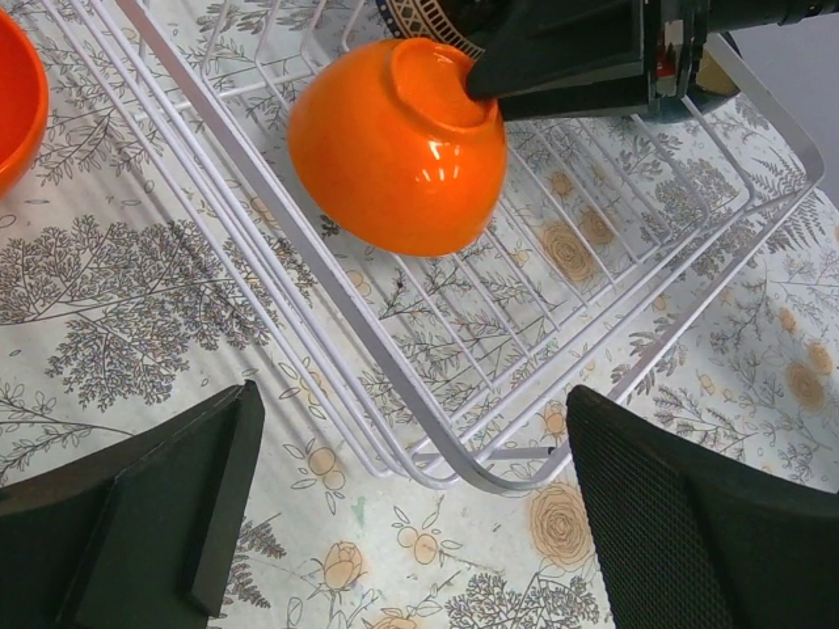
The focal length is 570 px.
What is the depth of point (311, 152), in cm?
25.1
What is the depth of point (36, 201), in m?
0.241
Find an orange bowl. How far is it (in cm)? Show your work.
Pixel: (397, 147)
Edge pixels: (349, 54), (459, 249)
Size in pixels = sqrt((459 - 349)^2 + (249 - 54)^2) = 224 px
True size: about 10.0 cm
Distance from the camera = focal length * true size / size in pixels = 570 * 10.0 / 224 = 25.4 cm
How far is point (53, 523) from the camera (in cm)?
6.5
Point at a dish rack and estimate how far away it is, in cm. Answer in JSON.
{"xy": [587, 271], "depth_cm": 37.0}
